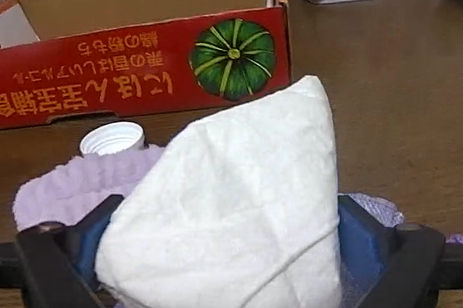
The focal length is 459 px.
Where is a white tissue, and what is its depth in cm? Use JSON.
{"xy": [235, 206], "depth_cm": 11.8}
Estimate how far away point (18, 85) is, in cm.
32.9
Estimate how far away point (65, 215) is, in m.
0.17
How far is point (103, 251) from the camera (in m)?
0.10
